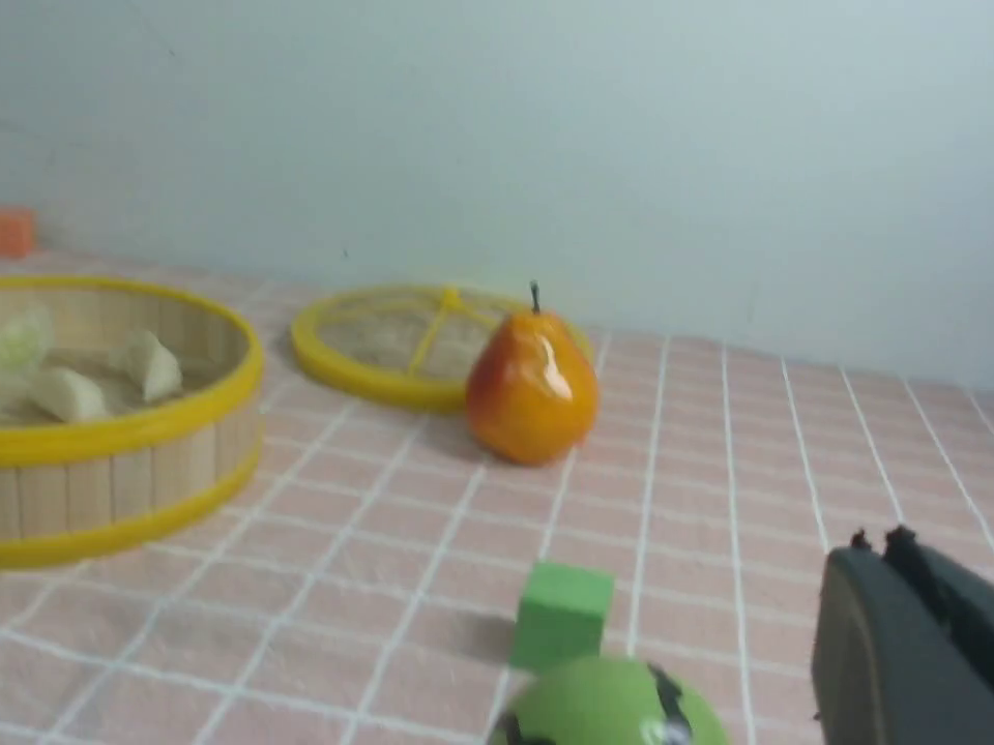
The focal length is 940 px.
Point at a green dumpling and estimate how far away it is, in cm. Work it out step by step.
Location: (607, 699)
Edge pixels: (513, 701), (704, 701)
Apparent size = 704 − 513 = 191 px
True size ≈ 5.6 cm
Distance from the camera = focal length × true size ÷ apparent size = 940 × 5.6 ÷ 191 = 27.6 cm
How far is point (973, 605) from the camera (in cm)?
9.3
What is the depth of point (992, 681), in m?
0.09
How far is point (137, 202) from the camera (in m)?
0.84
